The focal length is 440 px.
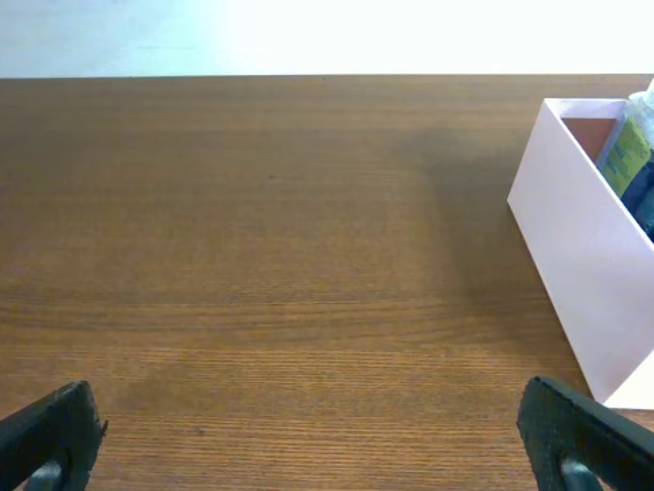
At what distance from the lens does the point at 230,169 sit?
42.4 centimetres

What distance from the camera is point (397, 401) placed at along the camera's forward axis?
252mm

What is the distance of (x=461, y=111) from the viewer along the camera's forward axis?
1.686 ft

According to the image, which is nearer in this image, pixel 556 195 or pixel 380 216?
pixel 556 195

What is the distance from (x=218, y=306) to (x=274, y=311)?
0.039m

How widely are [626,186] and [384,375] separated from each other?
20.0 cm

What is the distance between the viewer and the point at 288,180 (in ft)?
1.347

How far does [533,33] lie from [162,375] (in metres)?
0.575

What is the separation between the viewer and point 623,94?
54.4 centimetres

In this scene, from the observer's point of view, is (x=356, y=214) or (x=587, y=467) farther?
(x=356, y=214)

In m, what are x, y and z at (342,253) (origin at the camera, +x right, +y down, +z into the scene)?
(0.012, 0.006, 0.341)

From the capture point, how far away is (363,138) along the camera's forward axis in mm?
467

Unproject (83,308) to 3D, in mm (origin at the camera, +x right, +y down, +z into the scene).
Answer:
(-168, 44, 299)

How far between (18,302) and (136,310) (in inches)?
3.44

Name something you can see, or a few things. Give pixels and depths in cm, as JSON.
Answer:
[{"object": "container", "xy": [598, 295], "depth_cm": 25.0}]

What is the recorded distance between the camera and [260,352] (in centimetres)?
27.5

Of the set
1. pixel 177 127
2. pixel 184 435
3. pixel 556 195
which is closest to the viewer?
pixel 184 435

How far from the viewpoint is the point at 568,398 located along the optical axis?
81mm
